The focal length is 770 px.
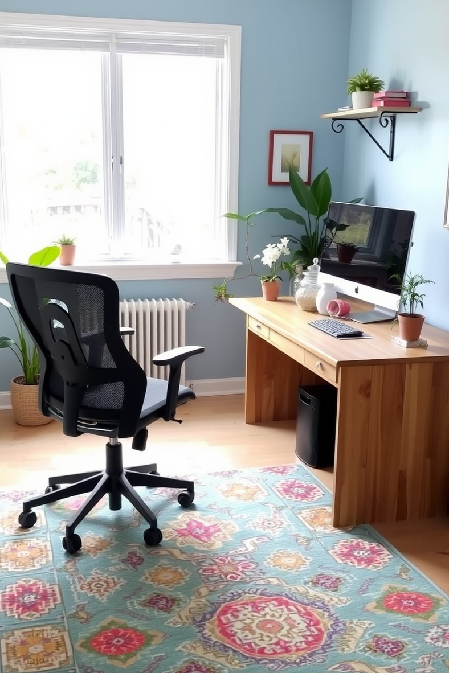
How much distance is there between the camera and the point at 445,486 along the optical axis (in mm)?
3091

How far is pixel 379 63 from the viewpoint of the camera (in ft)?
13.3

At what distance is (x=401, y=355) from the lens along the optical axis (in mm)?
2900

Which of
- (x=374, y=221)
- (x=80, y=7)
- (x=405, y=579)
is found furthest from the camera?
(x=80, y=7)

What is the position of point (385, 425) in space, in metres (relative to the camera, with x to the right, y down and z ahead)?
(0.61, 0.34, 2.94)

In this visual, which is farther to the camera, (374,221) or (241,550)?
(374,221)

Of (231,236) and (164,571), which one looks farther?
(231,236)

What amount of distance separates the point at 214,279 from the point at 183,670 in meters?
2.70

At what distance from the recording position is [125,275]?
170 inches

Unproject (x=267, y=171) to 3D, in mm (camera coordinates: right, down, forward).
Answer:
(248, -952, 4454)

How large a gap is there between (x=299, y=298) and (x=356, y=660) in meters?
1.91

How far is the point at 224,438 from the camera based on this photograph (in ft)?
12.9

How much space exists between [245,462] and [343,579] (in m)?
1.08

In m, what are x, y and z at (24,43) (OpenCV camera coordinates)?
(-1.03, -1.51, 4.01)

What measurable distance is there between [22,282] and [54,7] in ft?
6.26

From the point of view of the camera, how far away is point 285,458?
367 centimetres

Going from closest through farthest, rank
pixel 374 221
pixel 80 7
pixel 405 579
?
pixel 405 579, pixel 374 221, pixel 80 7

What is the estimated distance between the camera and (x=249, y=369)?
4.10 m

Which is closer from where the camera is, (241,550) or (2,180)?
(241,550)

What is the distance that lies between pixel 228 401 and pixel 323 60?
6.64 ft

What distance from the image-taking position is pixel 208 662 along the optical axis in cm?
214

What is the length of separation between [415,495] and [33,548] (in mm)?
1483

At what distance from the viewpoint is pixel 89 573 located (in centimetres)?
260
